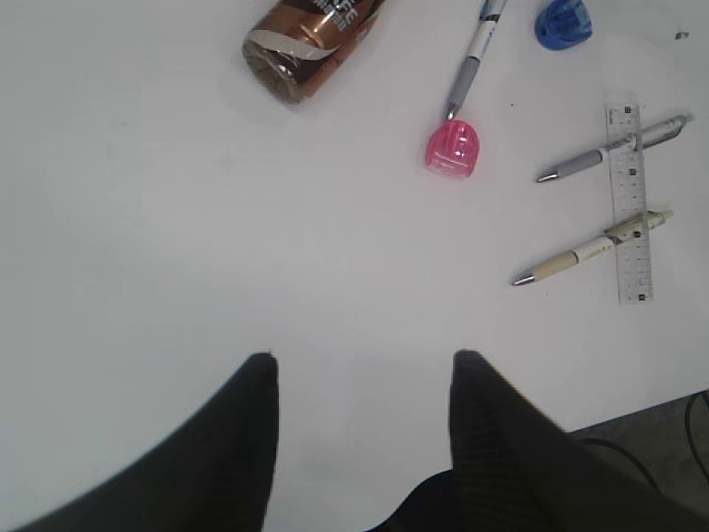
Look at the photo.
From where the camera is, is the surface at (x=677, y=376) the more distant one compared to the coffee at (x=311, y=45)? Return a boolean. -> True
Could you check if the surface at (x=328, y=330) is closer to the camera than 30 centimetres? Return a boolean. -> False
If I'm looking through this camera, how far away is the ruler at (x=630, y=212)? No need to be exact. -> Approx. 45 centimetres
